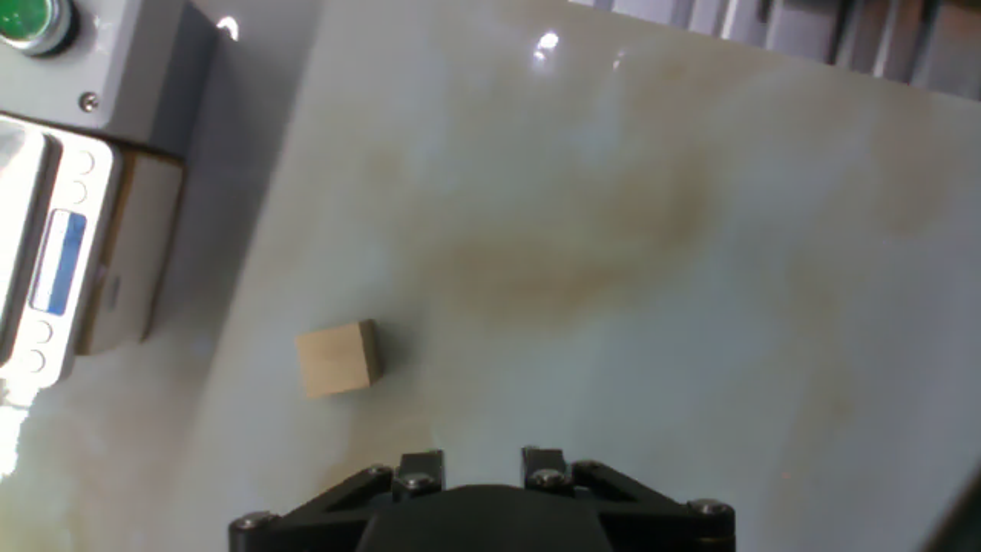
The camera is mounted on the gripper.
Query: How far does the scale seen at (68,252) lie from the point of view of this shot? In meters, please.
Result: Somewhere near 0.276 m.
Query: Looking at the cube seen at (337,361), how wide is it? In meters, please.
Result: That'd be about 0.036 m.
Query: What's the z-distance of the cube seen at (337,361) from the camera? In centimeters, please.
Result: Estimated at 31.7 cm.
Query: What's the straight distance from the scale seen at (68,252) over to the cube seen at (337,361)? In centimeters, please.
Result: Best guess: 11.6 cm.
